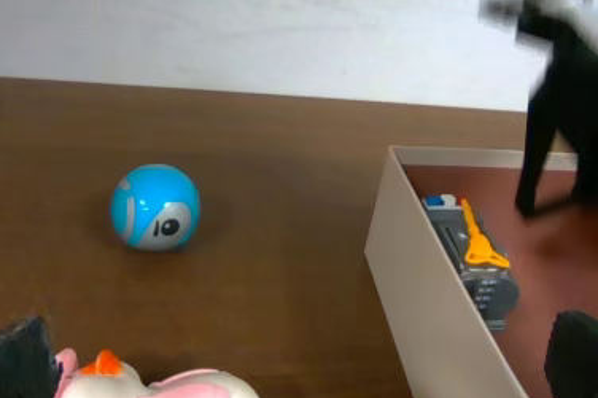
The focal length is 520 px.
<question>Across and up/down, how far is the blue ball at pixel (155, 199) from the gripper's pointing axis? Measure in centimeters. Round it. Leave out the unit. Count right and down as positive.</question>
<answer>-10, 10</answer>
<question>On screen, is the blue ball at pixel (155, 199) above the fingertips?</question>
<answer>yes</answer>
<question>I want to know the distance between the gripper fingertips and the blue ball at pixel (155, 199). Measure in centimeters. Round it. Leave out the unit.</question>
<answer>26</answer>
